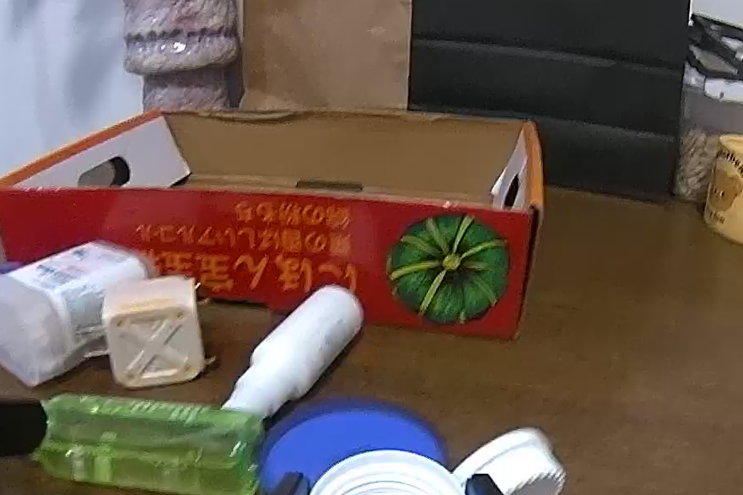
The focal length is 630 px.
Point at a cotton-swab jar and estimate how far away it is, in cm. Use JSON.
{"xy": [50, 306], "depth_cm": 26.1}
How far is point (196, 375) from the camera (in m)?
0.29
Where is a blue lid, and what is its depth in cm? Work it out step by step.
Position in the image: (353, 428)
Edge pixels: (259, 454), (429, 425)
Apparent size = √((429 − 259)² + (454 − 425)²) = 172 px
True size ≈ 6.5 cm
Distance = focal length × true size ÷ apparent size = 630 × 6.5 ÷ 172 = 23.8 cm
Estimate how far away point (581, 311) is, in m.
0.35
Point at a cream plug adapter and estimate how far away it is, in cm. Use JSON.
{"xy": [155, 331], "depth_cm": 26.7}
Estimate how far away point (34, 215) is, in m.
0.33
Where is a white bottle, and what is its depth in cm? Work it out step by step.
Position in the image: (303, 344)
Edge pixels: (269, 334), (319, 378)
Apparent size = √((319 − 269)² + (378 − 334)²) = 67 px
True size ≈ 2.9 cm
Distance = focal length × true size ÷ apparent size = 630 × 2.9 ÷ 67 = 27.3 cm
